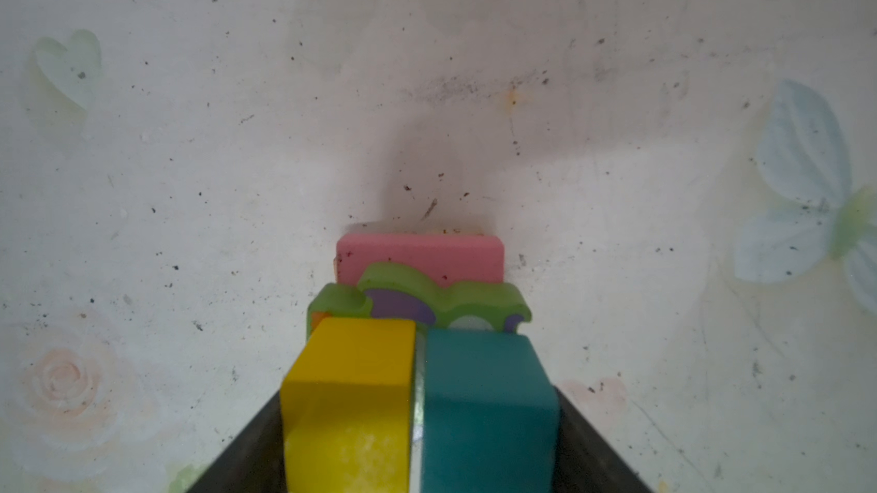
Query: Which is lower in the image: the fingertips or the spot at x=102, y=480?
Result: The spot at x=102, y=480.
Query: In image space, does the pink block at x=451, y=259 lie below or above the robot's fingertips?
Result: Above.
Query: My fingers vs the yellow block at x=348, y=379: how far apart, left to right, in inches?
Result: 0.6 inches left.
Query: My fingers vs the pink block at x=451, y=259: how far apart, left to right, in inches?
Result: 0.5 inches right.
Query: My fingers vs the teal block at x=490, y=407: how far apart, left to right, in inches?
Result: 0.7 inches right.
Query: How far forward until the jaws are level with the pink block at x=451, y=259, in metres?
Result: 0.040 metres.
